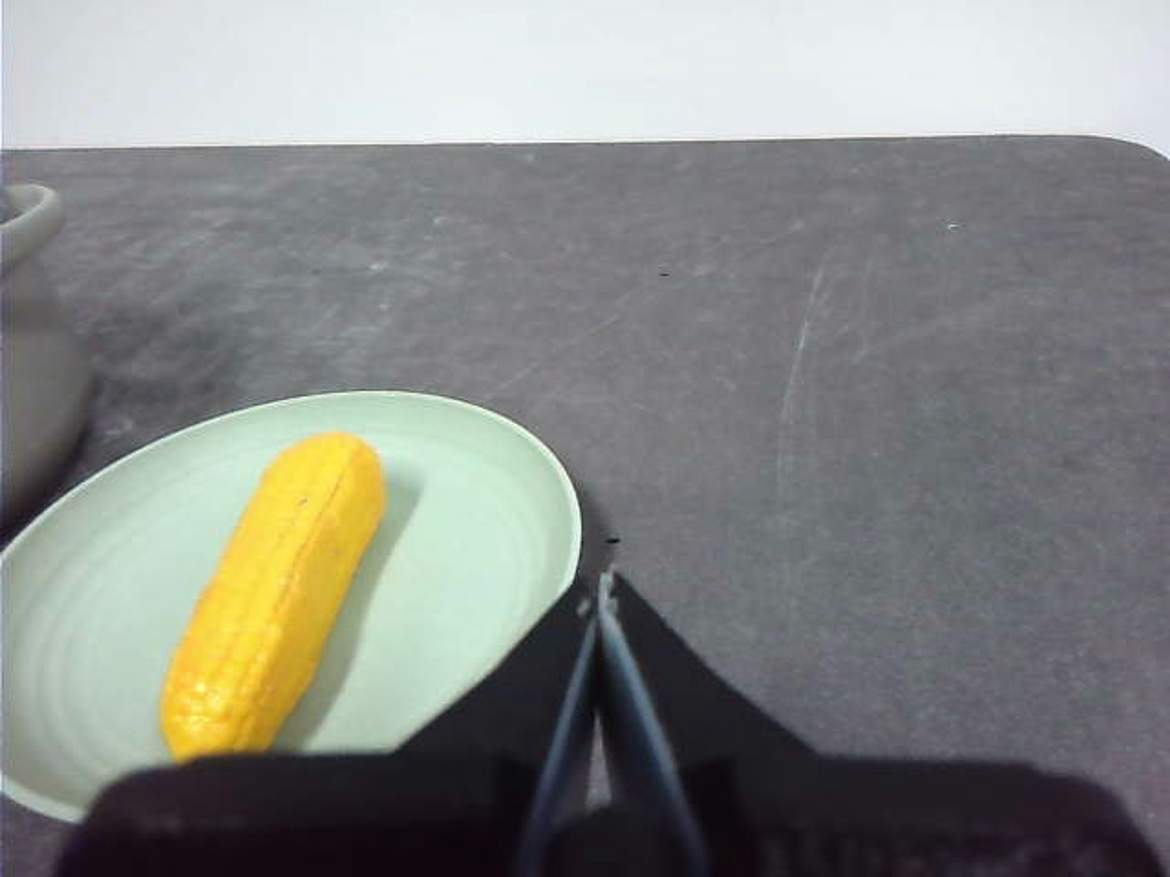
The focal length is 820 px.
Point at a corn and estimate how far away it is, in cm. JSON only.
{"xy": [245, 658], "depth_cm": 22.8}
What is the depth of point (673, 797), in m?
0.076
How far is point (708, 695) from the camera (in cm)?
9.1
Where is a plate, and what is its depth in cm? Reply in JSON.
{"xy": [472, 552], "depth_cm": 30.6}
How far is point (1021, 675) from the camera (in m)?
0.255
